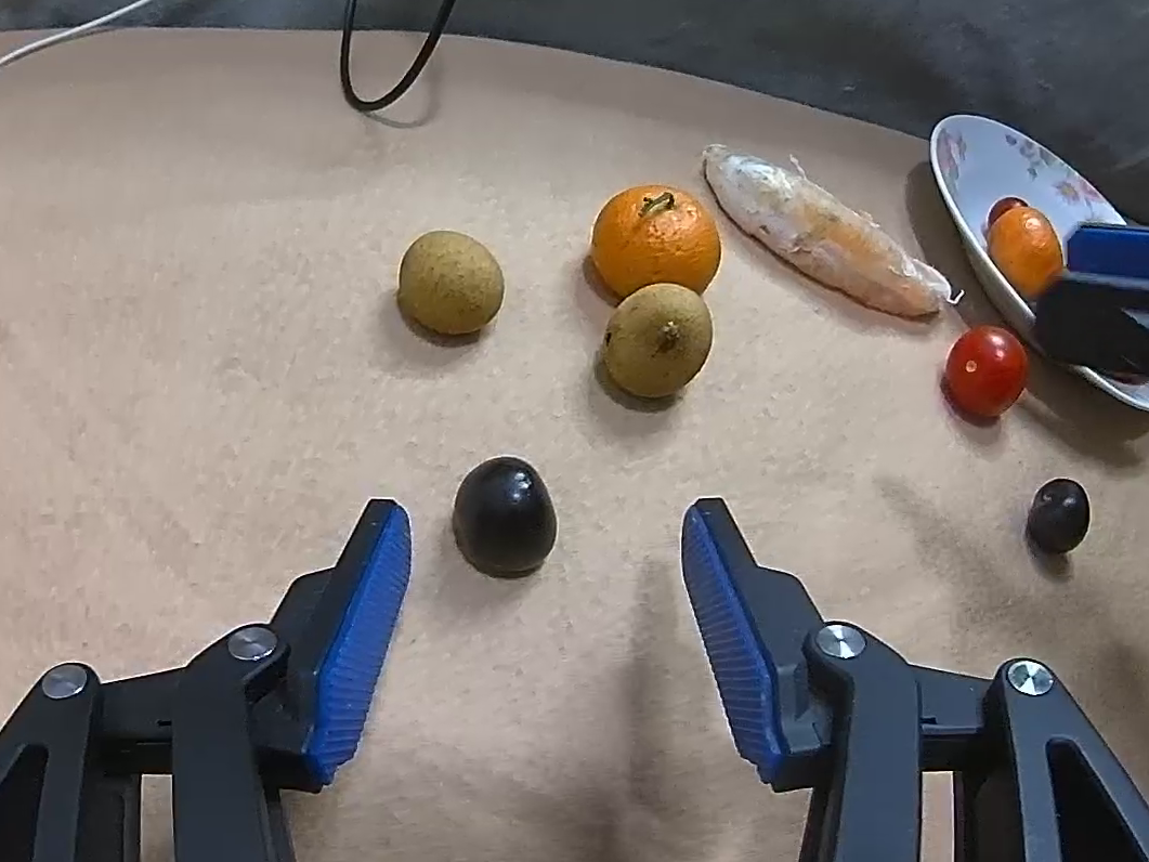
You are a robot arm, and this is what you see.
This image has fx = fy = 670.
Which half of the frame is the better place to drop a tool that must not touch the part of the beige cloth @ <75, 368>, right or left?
right
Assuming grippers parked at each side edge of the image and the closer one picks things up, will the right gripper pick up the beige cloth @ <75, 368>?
no
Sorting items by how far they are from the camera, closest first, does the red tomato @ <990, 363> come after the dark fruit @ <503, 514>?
yes
